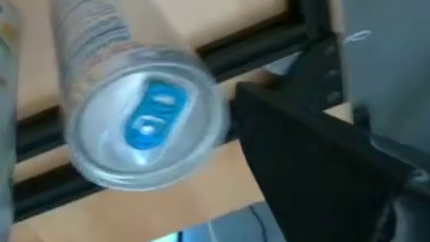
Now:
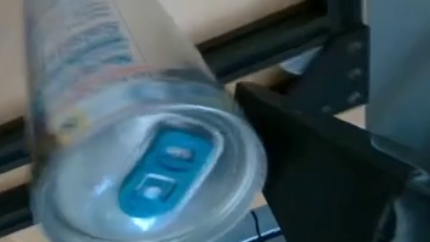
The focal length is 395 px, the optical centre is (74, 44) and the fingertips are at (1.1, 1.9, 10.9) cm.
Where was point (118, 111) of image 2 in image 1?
[122, 67]
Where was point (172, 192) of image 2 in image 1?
[162, 131]
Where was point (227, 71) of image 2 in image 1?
[222, 71]
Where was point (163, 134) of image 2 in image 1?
[152, 87]
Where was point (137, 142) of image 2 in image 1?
[134, 93]
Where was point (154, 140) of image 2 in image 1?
[146, 91]
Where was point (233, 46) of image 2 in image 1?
[225, 50]
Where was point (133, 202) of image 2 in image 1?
[134, 138]
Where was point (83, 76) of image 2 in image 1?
[97, 50]
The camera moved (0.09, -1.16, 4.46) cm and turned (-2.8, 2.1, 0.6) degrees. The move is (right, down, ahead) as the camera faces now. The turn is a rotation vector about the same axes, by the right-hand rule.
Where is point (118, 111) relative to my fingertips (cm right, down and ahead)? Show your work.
In image 1: (122, 67)
Lens distortion: small
With the camera's turn undone = (122, 67) rotated by (2.8, -2.1, -0.6) degrees = (107, 47)
Shift in y = 47 - 111 = -64 px
Pixels from centre = 47 - 44 = 3 px
Depth = (focal length * move down - pixels from centre * move ahead) / shift = (395 * (-1.16) - 3 * 4.46) / (-64) = (-458.2 - 13.38) / (-64) = -471.58 / (-64) = 7.4 cm
Right of the camera = (x - centre x) * depth / focal length = (118 - 74) * 7.4 / 395 = 0.8 cm
Down from the camera = (y - centre y) * depth / focal length = (111 - 44) * 7.4 / 395 = 1.3 cm
From the fingertips = (right, down, depth) - fingertips = (0.8, 1.3, 7.4) - (1.1, 1.9, 10.9) = (-0.3, -0.6, -3.5) cm
Between the fingers? no
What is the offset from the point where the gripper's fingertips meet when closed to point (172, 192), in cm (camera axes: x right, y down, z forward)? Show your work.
In image 1: (162, 131)
Lens distortion: small
With the camera's turn undone = (162, 131) rotated by (2.8, -2.1, -0.6) degrees = (147, 110)
Shift in y = 110 - 192 = -82 px
Pixels from centre = 110 - 44 = 66 px
Depth = (focal length * move down - pixels from centre * move ahead) / shift = (395 * (-1.16) - 66 * 4.46) / (-82) = (-458.2 - 294.36) / (-82) = -752.56 / (-82) = 9.2 cm
Right of the camera = (x - centre x) * depth / focal length = (172 - 74) * 9.2 / 395 = 2.3 cm
Down from the camera = (y - centre y) * depth / focal length = (192 - 44) * 9.2 / 395 = 3.4 cm
From the fingertips = (right, down, depth) - fingertips = (2.3, 3.4, 9.2) - (1.1, 1.9, 10.9) = (1.2, 1.5, -1.7) cm
Between the fingers? yes
